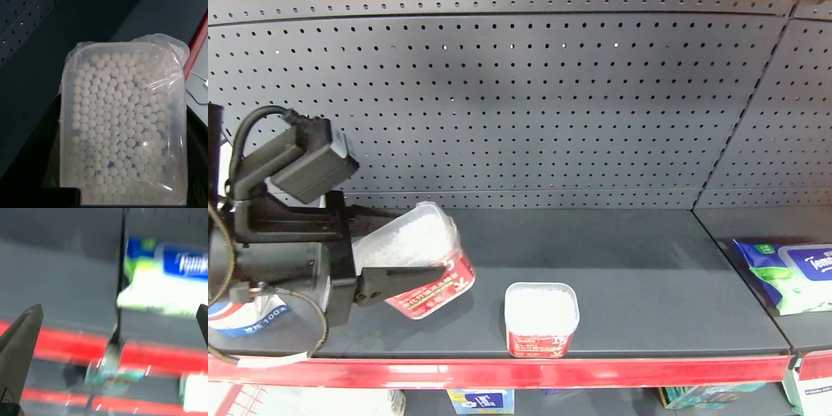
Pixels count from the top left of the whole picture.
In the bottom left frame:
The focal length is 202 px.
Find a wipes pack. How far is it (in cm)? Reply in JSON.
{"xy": [189, 281], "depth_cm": 26.3}
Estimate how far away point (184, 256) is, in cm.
27.8
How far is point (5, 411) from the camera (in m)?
0.060
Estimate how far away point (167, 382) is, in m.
0.636
